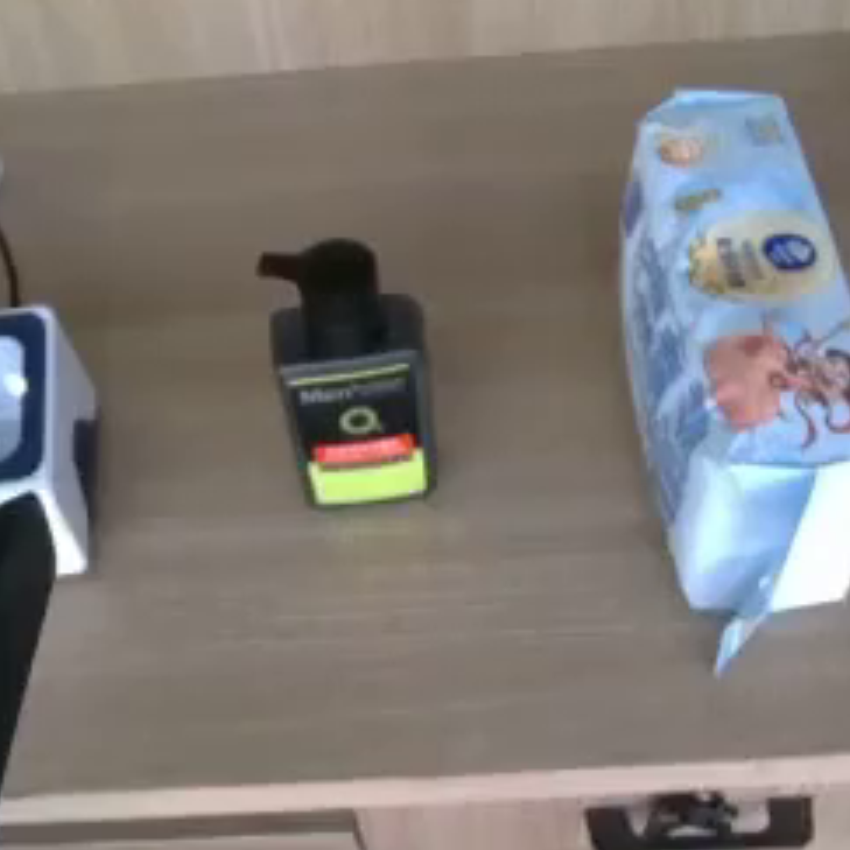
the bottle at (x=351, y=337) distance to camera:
45.0 centimeters.
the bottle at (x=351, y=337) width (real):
5.9 centimeters.
